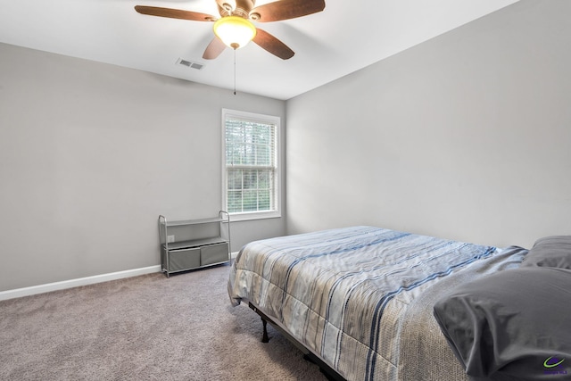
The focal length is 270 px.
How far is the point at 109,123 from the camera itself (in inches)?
125

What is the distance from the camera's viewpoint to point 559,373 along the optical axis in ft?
2.27

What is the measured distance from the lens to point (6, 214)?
8.89 ft

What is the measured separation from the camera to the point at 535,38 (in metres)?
2.01

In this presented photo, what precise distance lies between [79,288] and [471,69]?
14.7 feet

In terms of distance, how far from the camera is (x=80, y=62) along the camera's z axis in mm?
3014

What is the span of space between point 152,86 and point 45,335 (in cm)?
278

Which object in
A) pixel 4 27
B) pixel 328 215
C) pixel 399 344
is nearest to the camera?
pixel 399 344

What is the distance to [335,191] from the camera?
146 inches

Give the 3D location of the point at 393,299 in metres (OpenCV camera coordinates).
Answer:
(0.49, 0.49, 1.22)

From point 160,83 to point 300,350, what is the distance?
3.43m

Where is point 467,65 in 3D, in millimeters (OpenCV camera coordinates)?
(1609, -1101, 2371)

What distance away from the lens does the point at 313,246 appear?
2.08 meters

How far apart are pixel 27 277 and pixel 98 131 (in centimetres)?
170

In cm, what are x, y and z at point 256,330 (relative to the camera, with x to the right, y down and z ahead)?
(-23, 112, 215)

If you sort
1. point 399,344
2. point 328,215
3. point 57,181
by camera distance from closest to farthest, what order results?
point 399,344, point 57,181, point 328,215

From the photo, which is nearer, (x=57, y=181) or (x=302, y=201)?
(x=57, y=181)

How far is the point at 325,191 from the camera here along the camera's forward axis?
12.7 feet

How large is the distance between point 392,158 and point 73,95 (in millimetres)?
3623

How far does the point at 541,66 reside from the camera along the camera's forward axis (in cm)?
199

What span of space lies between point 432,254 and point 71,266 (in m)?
3.62

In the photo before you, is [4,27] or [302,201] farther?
[302,201]

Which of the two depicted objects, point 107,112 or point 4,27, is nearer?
point 4,27
